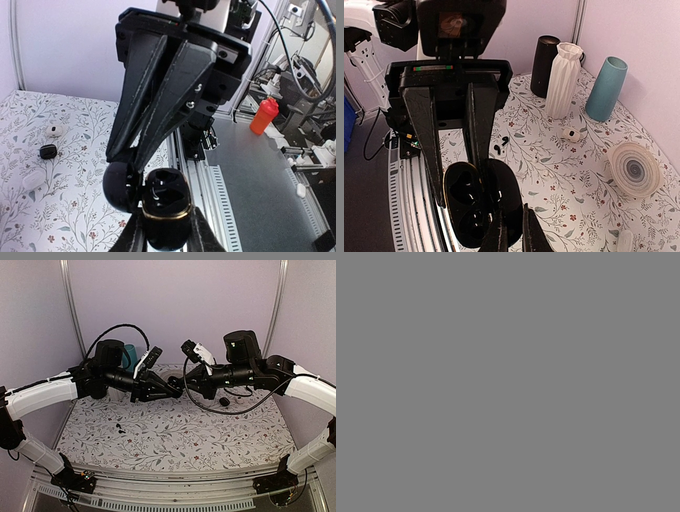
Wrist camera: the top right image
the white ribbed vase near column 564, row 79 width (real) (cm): 8
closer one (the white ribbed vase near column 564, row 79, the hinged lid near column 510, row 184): hinged lid
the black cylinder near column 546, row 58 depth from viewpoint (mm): 522
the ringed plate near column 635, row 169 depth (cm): 44
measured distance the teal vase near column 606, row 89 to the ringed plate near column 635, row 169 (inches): 10
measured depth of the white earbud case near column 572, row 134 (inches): 20
